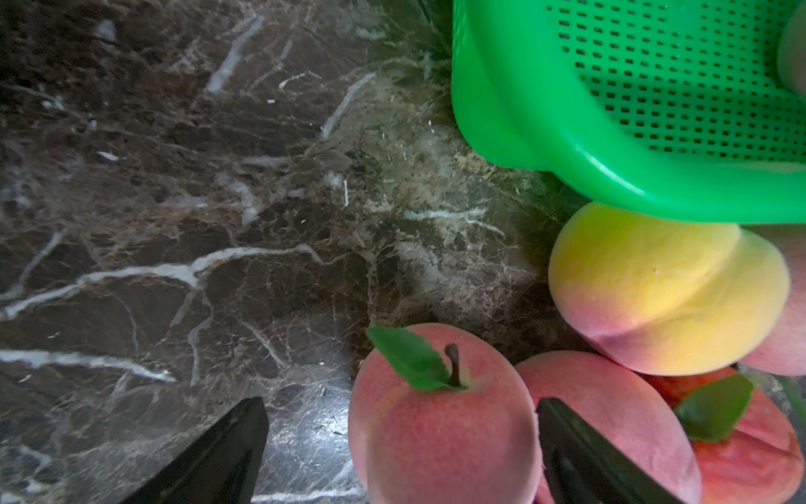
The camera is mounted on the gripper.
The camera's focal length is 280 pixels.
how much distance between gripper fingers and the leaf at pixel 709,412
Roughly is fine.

15 cm

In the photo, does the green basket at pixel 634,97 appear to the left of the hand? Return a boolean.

False

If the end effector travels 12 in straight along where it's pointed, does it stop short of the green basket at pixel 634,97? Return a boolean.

False

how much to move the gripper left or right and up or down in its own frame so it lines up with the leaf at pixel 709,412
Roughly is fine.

Right: 14 cm; down: 3 cm

